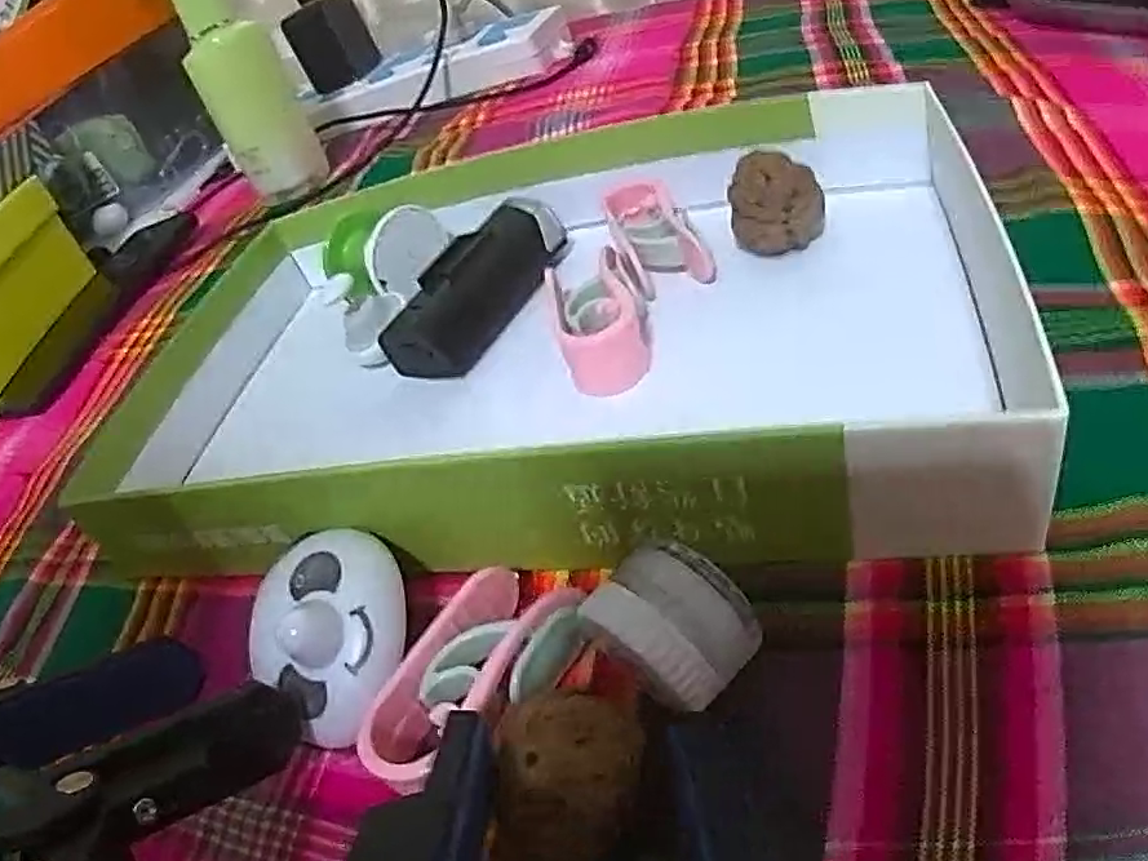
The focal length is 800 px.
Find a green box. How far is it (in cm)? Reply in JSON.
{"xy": [447, 498], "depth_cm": 15.1}
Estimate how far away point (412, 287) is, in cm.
24.7
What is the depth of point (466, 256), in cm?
22.0
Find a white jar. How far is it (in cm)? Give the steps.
Pixel: (679, 628)
Edge pixels: (617, 567), (735, 678)
Size in the image = √((735 − 617)² + (678 − 567)²) = 162 px
Physical size ≈ 2.6 cm
Depth = focal length × physical size / size in the image = 800 × 2.6 / 162 = 12.8 cm
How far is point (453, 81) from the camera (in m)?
0.417
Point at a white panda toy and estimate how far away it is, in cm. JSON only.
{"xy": [331, 634], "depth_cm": 14.5}
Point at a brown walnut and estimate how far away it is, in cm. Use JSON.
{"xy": [570, 782], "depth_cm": 11.3}
